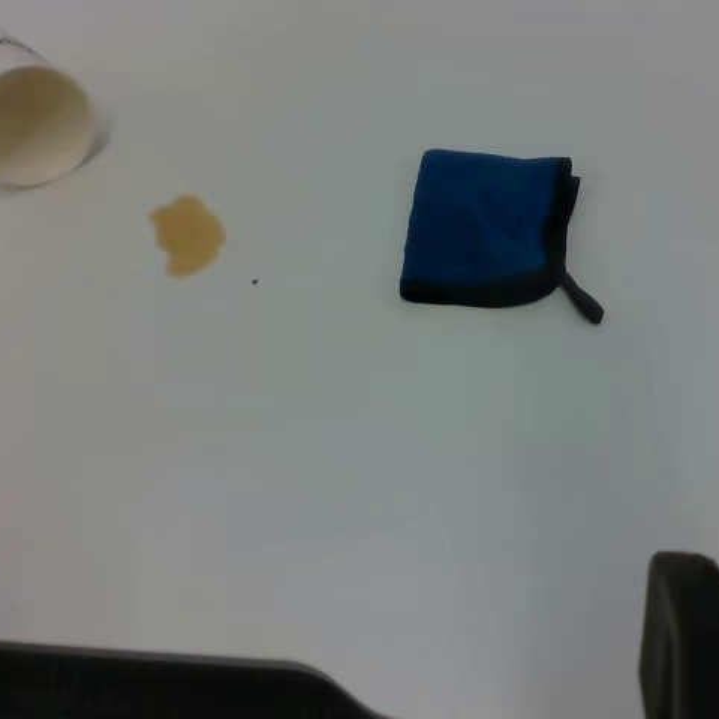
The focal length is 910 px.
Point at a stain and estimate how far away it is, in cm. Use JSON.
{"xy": [187, 237], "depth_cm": 61.6}
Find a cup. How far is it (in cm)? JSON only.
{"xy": [26, 122], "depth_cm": 62.9}
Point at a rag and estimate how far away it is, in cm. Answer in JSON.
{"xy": [481, 226], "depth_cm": 59.6}
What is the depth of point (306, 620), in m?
0.474
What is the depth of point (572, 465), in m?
0.516
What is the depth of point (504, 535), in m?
0.495
